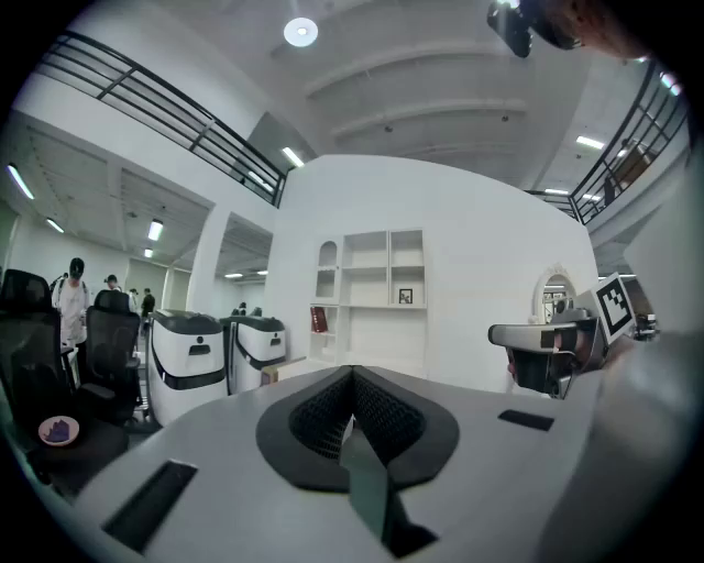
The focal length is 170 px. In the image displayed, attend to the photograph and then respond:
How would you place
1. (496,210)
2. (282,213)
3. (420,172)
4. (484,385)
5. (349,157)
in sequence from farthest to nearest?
(282,213) > (349,157) > (420,172) > (496,210) > (484,385)

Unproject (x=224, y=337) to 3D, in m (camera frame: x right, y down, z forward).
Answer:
(-1.317, 0.562, 1.442)

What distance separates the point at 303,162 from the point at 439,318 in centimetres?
458.7

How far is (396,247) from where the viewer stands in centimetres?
154.3

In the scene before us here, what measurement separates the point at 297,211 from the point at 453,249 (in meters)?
2.127

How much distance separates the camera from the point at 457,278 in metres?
1.286

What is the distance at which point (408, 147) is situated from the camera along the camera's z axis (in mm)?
3638

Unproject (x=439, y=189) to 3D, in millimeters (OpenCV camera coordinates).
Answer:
(924, -987, 1499)

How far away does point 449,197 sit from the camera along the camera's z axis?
1.442 metres

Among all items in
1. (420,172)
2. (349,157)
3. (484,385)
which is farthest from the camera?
(349,157)

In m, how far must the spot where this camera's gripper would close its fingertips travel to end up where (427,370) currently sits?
1.402

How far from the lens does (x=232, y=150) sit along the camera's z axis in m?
1.821

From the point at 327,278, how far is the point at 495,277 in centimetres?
147.4

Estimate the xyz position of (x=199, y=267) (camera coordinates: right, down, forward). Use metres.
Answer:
(-1.707, -0.173, 1.482)

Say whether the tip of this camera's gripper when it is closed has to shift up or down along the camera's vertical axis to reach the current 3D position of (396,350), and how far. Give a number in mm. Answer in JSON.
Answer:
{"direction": "down", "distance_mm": 544}

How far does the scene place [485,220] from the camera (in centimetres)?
125.7

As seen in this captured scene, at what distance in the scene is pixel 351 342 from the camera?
61.49 inches

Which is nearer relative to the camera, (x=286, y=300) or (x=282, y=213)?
(x=286, y=300)

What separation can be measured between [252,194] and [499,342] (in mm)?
2899

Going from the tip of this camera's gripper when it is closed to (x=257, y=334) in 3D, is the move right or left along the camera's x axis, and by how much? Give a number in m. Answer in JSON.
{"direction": "left", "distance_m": 0.909}

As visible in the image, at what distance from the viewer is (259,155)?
7.445 ft

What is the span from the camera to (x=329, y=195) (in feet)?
6.886

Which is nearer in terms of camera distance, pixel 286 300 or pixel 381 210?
pixel 381 210

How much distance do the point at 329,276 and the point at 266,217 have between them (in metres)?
1.746

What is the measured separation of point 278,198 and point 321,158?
1037 millimetres

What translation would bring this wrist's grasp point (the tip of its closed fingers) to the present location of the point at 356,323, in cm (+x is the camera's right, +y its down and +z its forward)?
(4.3, 34.2, 147.0)
